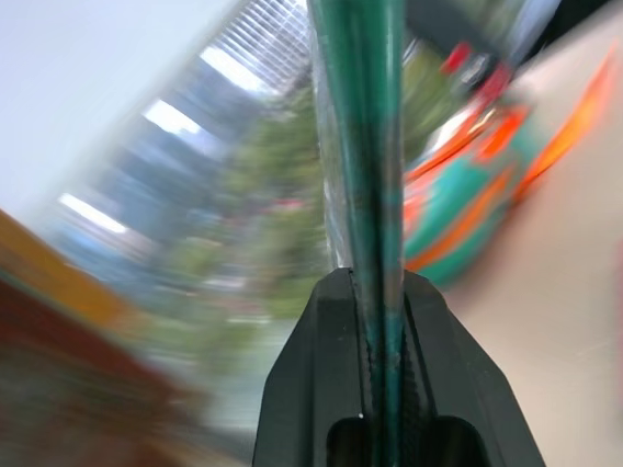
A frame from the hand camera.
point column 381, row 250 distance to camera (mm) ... 66
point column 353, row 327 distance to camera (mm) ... 70
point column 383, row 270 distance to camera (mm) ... 67
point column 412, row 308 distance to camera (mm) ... 72
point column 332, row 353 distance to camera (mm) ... 65
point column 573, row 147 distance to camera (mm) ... 480
